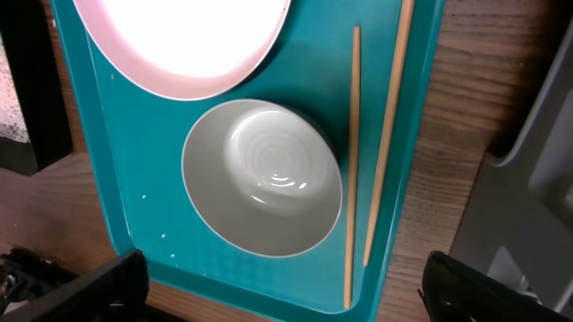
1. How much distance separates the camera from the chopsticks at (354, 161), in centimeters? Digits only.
21.8
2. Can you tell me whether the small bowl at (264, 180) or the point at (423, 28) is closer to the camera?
point at (423, 28)
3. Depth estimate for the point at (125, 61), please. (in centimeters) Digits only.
23.8
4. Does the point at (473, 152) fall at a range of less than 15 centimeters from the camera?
No
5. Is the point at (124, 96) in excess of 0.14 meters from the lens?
Yes
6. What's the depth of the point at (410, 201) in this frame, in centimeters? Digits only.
22.1
